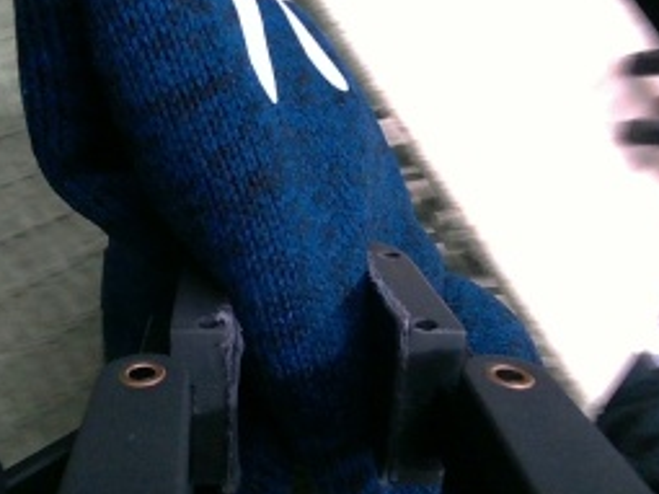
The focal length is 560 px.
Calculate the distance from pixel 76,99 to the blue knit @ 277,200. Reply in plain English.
Estimated: 3.7 cm.
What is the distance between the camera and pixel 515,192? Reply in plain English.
I'd say 43.4 cm.
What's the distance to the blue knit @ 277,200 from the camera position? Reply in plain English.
Somewhere near 8.5 cm.
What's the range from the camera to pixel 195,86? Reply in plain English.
About 8.1 cm from the camera.
